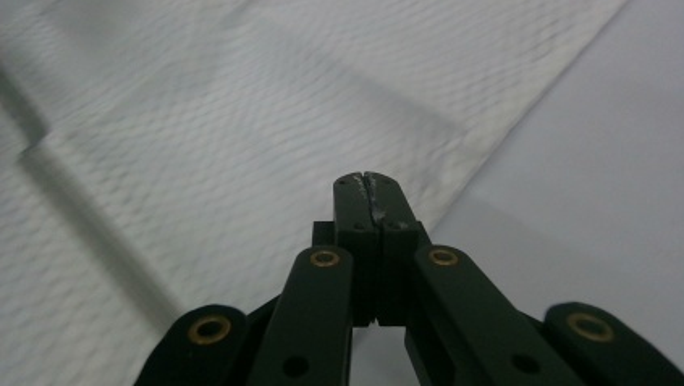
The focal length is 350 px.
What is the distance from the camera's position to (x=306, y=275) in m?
0.07

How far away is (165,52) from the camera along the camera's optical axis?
0.636ft

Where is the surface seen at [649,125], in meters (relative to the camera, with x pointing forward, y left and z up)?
(0.131, -0.116, 0.026)

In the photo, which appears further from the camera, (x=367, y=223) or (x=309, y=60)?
(x=309, y=60)

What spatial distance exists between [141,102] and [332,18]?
10.9cm

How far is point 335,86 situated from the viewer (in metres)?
0.16

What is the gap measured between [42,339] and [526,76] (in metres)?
0.23

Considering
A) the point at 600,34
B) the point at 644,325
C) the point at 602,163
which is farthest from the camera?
the point at 600,34

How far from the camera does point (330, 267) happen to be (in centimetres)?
6.9

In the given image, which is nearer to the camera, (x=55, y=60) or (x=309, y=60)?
(x=309, y=60)

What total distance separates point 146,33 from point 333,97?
0.418ft

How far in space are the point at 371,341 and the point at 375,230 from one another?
0.194ft

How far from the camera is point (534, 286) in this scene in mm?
116

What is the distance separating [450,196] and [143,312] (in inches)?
5.03

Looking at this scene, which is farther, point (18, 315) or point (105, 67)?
point (105, 67)

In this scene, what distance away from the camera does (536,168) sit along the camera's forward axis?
0.13 meters

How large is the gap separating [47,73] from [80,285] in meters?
0.14

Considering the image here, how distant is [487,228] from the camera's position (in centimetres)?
12.7

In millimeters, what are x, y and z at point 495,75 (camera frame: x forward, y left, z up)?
(151, -66, 51)

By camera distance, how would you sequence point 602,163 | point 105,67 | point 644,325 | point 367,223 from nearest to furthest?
point 367,223 → point 644,325 → point 602,163 → point 105,67

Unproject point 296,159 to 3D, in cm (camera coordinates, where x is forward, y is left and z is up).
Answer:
(15.3, 2.0, 1.5)

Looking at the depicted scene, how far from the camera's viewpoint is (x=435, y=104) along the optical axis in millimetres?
151

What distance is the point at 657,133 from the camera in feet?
0.42
